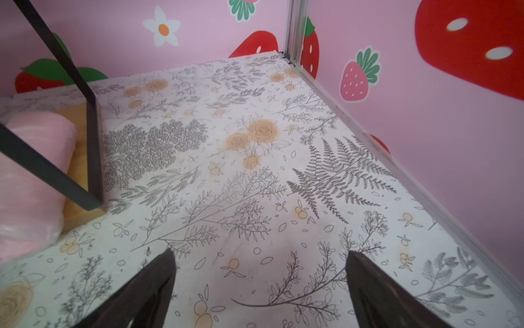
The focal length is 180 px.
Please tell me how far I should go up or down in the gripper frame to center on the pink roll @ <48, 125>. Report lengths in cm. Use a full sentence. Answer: The up/down offset of the pink roll @ <48, 125> from the tool axis, in the gripper's frame, is 3.2cm up.
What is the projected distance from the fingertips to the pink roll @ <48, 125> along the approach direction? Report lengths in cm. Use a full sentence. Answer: To be level with the pink roll @ <48, 125>, the gripper must still advance 12.3cm.
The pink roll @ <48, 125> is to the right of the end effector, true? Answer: No.
